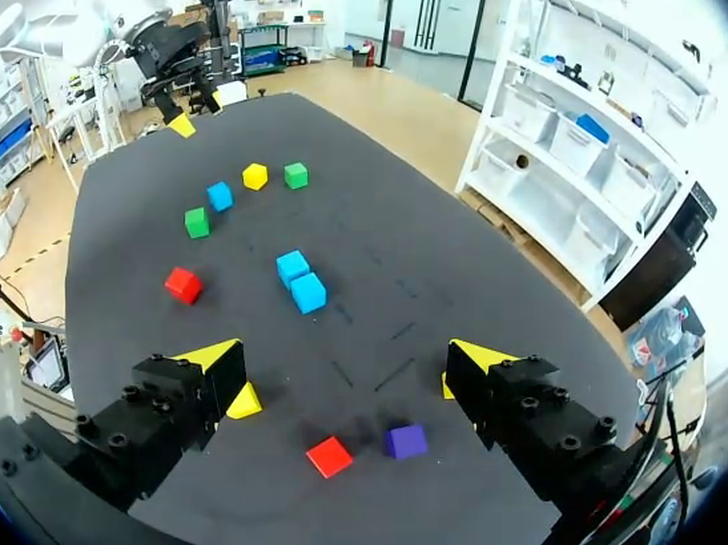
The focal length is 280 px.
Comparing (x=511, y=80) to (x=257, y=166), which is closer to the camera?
(x=257, y=166)

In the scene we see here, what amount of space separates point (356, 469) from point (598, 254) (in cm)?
154.1

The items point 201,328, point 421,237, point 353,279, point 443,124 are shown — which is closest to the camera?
point 201,328

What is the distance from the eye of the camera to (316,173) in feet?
1.562

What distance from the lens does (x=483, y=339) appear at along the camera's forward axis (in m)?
0.322

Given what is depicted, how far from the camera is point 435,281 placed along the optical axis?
1.202ft

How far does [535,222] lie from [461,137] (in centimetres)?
128.1

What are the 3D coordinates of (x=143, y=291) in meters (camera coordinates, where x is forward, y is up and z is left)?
(0.295, -0.034, 0.298)

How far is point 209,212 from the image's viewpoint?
39.3 centimetres

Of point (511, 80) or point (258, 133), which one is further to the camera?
point (511, 80)

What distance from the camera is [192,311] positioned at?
29.5 centimetres

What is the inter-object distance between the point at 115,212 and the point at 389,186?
52.7 cm

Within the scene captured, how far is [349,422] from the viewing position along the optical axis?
0.828ft

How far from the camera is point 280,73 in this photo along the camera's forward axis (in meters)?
2.804

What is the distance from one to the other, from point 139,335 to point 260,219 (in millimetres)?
244

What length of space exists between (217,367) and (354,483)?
0.217m

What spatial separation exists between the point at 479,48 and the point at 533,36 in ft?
5.324

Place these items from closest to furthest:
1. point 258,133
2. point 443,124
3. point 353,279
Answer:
point 353,279 < point 258,133 < point 443,124

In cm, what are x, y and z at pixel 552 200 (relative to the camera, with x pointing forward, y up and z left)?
(150.6, 44.5, -125.2)

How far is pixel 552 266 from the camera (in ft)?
4.627

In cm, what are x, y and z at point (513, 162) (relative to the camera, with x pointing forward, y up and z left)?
(132.0, 59.0, -83.6)

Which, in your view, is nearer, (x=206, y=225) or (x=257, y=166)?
(x=206, y=225)

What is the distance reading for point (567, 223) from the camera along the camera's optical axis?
1.391 metres
